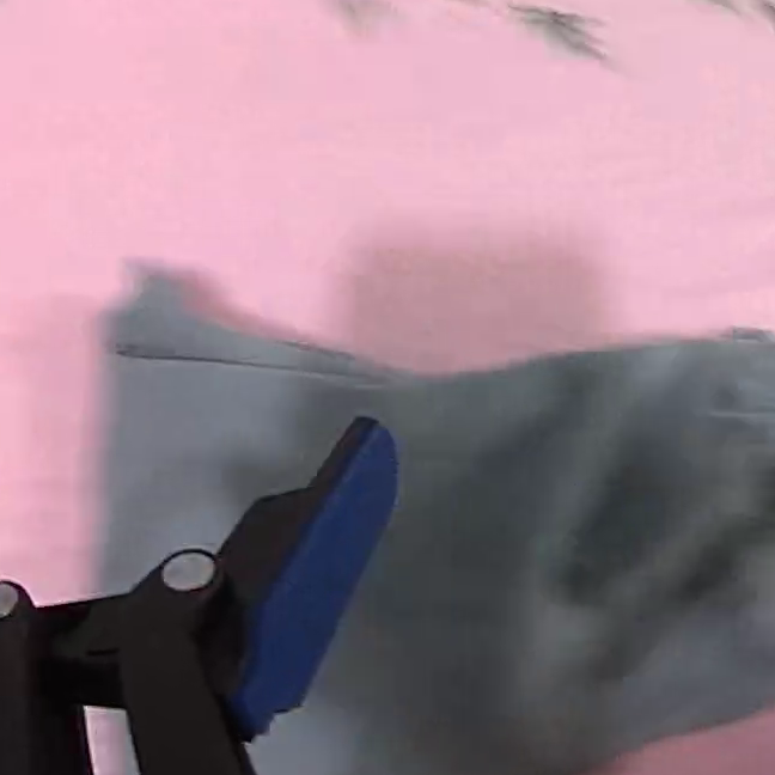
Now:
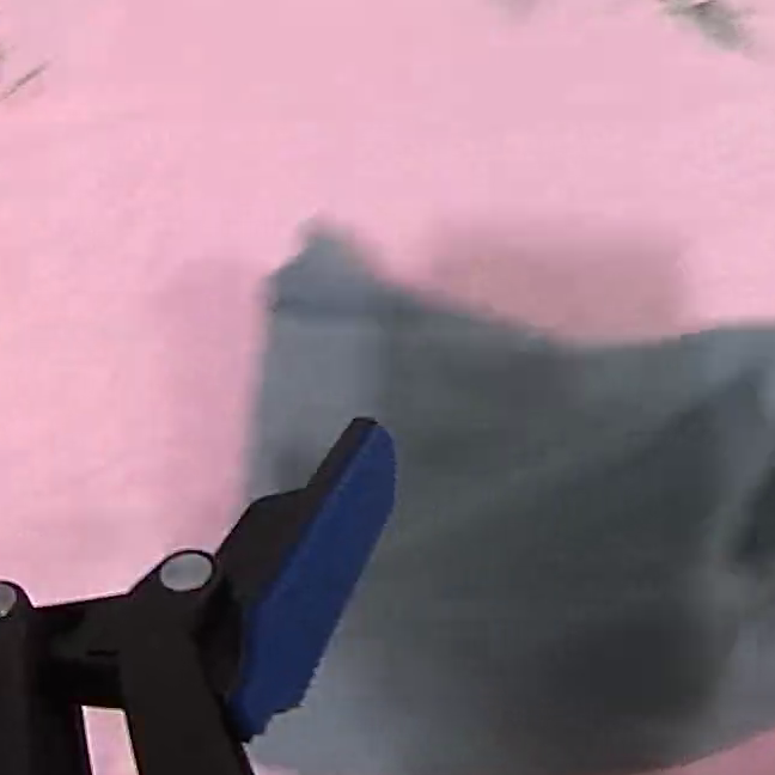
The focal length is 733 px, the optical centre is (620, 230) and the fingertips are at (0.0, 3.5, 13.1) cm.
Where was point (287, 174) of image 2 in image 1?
[143, 206]
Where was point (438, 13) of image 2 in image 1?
[290, 34]
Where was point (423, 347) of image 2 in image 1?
[261, 381]
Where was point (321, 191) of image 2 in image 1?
[173, 223]
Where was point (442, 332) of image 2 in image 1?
[275, 365]
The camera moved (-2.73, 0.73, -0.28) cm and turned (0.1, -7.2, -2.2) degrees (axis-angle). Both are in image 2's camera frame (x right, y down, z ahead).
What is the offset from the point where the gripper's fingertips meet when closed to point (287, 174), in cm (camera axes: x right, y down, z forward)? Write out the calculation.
Same point in image 1: (143, 206)
Lens distortion: too large to triangulate
Estimated depth ≈ 27.5 cm
Right of the camera ≈ -13.5 cm
Down from the camera ≈ -2.3 cm
Offset = (right, down, depth) − fingertips = (-13.5, -2.3, 27.5) − (0.0, 3.5, 13.1) = (-13.5, -5.8, 14.4) cm
Would the fingertips close on that exact spot? no
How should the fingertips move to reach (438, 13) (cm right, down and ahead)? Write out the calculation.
Same point in image 1: (290, 34)
Lens distortion: too large to triangulate
Estimated depth ≈ 34.0 cm
Right of the camera ≈ -8.9 cm
Down from the camera ≈ -10.6 cm
Offset = (right, down, depth) − fingertips = (-8.9, -10.6, 34.0) − (0.0, 3.5, 13.1) = (-8.9, -14.1, 20.9) cm
Would the fingertips close on that exact spot? no
